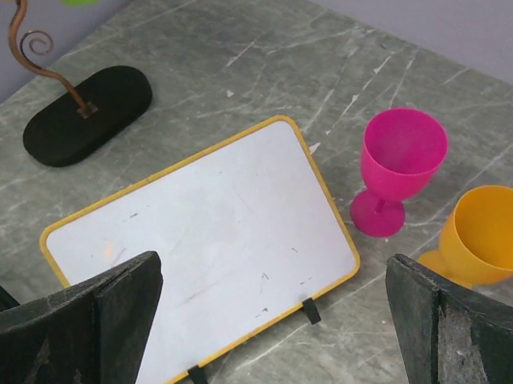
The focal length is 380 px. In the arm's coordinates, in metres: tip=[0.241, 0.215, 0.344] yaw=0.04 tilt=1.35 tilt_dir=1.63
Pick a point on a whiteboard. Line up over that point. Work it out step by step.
Whiteboard: pixel (240, 221)
Going straight down, the gripper lands at: (301, 356)
Gap right in the image: about -0.066 m
Gap up in the image: about 0.133 m
Image right, in the arm's axes = (cos(yaw), sin(yaw)) = (cos(0.04), sin(0.04)) = (0.999, 0.040)
Image up, in the arm's axes = (-sin(yaw), cos(yaw)) = (-0.040, 0.999)
Move = gap right * image right + gap up * image up = -0.066 * (0.999, 0.040) + 0.133 * (-0.040, 0.999) = (-0.071, 0.130) m
Goal = tip + move = (0.241, 0.215) + (-0.071, 0.130) = (0.170, 0.345) m
Length of the move = sqrt((-0.071)^2 + 0.130^2) = 0.148 m
Lined up before the move (within 0.02 m)? 0.148 >= 0.02, so no
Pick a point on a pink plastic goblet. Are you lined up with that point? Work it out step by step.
Pink plastic goblet: pixel (406, 140)
Going straight down, the gripper lands at: (301, 356)
Gap right in the image: about 0.121 m
Gap up in the image: about 0.211 m
Image right, in the arm's axes = (cos(yaw), sin(yaw)) = (cos(0.04), sin(0.04)) = (0.999, 0.040)
Image up, in the arm's axes = (-sin(yaw), cos(yaw)) = (-0.040, 0.999)
Move = gap right * image right + gap up * image up = 0.121 * (0.999, 0.040) + 0.211 * (-0.040, 0.999) = (0.112, 0.216) m
Goal = tip + move = (0.241, 0.215) + (0.112, 0.216) = (0.353, 0.431) m
Length of the move = sqrt(0.112^2 + 0.216^2) = 0.243 m
Lined up (within 0.02 m)? 0.243 >= 0.02, so no
